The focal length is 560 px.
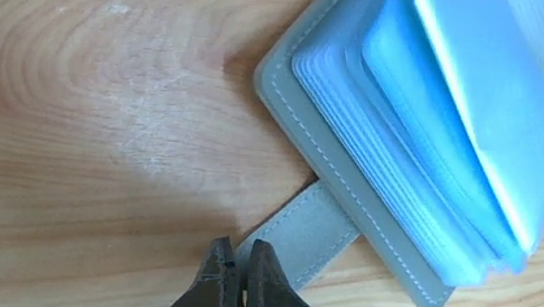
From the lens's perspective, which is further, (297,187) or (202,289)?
(297,187)

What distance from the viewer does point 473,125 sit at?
5.72 inches

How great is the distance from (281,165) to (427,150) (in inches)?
1.53

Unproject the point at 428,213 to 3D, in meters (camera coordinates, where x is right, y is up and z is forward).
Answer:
(0.043, -0.017, 0.157)

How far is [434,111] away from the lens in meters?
0.142

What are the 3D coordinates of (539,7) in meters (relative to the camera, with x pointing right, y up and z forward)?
(0.082, 0.045, 0.178)

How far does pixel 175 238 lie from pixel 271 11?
6.4cm

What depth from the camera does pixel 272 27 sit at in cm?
14.7

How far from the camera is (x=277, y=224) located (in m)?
0.158

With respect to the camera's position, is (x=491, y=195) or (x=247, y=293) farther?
(x=491, y=195)

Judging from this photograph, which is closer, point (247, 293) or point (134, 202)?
point (247, 293)

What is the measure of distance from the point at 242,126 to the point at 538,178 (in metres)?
0.087

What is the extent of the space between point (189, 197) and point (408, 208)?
60 millimetres

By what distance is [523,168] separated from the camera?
0.160 meters

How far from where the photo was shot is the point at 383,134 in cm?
14.6

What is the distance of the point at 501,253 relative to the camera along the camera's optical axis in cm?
16.4

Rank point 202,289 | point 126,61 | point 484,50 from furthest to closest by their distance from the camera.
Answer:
point 484,50
point 126,61
point 202,289

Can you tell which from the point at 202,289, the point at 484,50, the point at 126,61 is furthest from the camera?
the point at 484,50

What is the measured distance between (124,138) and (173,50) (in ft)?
0.080

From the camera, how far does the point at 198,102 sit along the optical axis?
0.141 metres

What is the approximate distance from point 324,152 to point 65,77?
0.068 m

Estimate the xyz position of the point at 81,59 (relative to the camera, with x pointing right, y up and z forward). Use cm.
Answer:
(-4.3, 2.1, 12.5)

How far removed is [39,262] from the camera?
12.9cm
